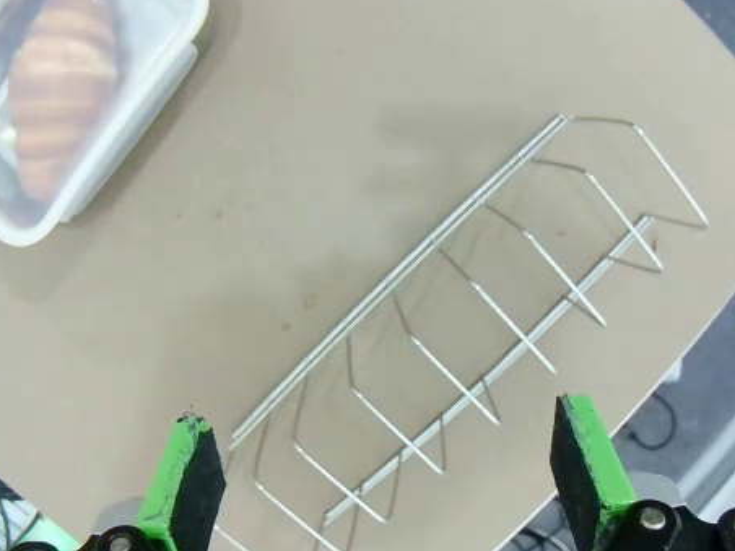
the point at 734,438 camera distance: 131.8 centimeters
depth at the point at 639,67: 33.7 centimeters
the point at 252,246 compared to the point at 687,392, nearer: the point at 252,246
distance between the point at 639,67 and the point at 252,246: 27.2 centimeters
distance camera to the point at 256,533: 40.5 centimeters
